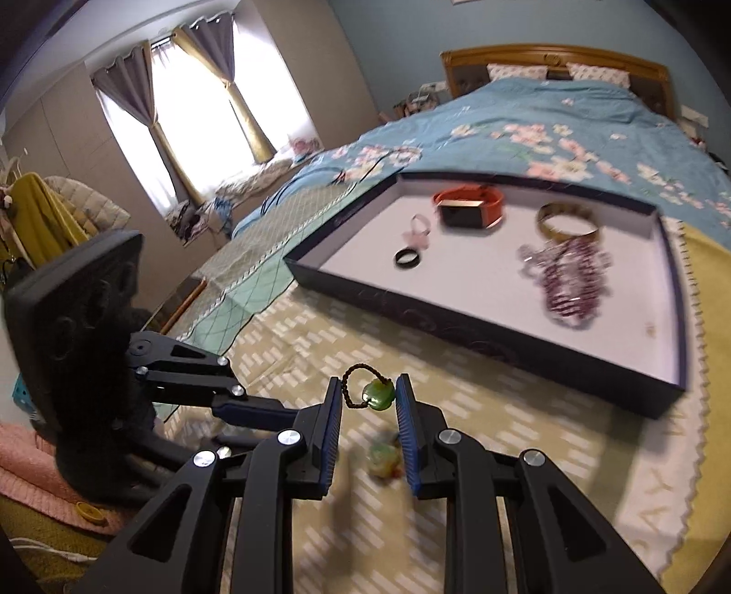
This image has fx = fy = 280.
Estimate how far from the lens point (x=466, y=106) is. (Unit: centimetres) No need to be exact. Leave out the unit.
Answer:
111
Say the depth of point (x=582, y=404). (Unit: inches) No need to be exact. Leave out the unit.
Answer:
4
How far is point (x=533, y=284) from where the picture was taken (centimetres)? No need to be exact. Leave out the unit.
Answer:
16
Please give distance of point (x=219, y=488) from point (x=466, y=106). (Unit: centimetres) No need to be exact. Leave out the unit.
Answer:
166
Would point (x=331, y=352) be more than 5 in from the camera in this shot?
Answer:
Yes
